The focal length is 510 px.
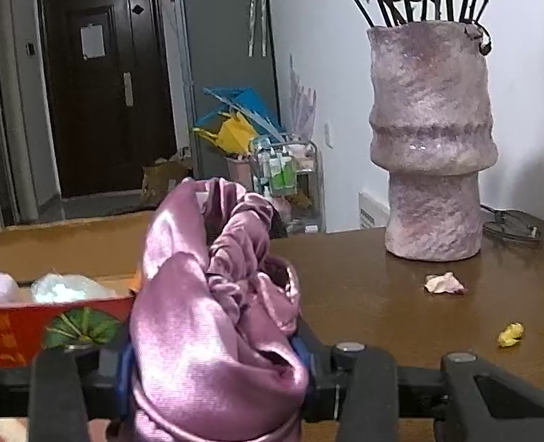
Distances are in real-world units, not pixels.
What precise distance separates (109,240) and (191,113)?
2601 mm

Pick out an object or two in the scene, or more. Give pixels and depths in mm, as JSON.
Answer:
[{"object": "bunched pink satin scrunchie", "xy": [214, 326], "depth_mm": 107}]

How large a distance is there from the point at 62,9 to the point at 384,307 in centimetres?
485.7

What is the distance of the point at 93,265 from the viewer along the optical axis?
536 millimetres

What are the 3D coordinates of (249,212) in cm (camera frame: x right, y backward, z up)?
(-0.7, -15.8, 0.3)

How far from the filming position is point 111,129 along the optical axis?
15.328ft

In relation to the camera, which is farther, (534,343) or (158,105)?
(158,105)

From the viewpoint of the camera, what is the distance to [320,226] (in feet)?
7.260

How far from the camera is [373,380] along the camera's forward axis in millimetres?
88

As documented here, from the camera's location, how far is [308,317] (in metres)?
0.433

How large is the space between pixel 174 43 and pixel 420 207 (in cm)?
450.9

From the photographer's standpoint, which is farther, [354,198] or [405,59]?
[354,198]

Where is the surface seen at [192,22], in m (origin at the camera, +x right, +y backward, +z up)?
(-0.461, -2.884, 1.186)

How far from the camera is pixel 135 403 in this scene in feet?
0.322

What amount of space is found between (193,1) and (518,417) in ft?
10.241

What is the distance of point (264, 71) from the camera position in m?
3.034

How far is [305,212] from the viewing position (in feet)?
7.296

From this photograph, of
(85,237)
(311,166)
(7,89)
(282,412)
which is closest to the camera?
(282,412)
